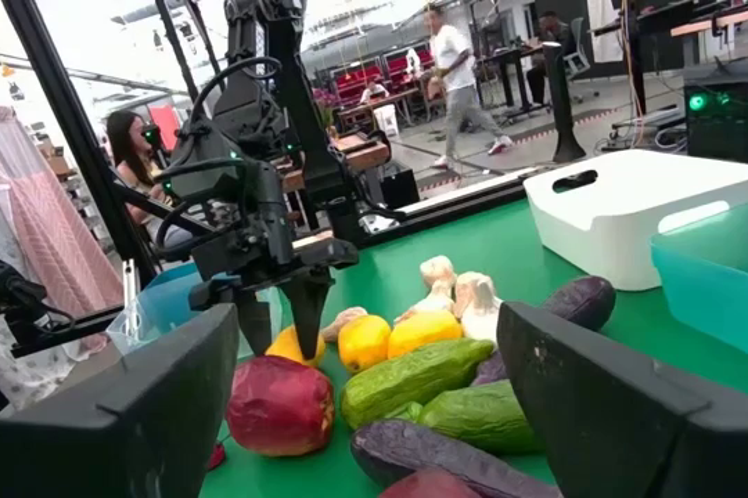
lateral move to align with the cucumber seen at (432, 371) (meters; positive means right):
+0.067
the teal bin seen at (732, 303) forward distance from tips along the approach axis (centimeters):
17.6
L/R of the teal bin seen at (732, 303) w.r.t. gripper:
right
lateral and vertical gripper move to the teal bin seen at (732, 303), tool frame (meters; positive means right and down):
[+0.258, +0.086]
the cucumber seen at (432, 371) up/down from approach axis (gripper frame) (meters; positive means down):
+0.150
